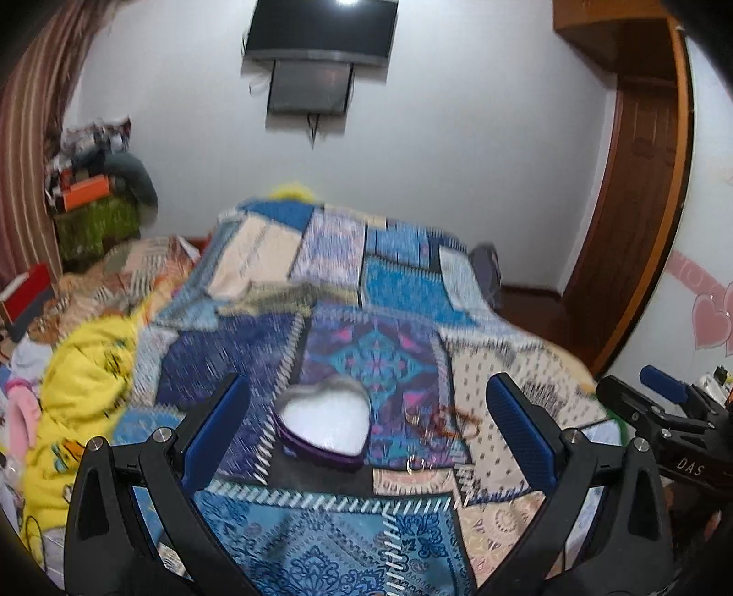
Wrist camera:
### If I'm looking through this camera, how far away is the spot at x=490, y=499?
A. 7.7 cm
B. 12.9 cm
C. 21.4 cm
C

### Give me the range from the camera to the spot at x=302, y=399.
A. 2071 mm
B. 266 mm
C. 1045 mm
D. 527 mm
B

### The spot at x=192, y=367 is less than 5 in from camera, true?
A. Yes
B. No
B

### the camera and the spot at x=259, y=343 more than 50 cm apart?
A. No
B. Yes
A

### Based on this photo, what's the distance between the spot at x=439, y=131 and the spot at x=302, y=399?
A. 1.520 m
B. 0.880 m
A

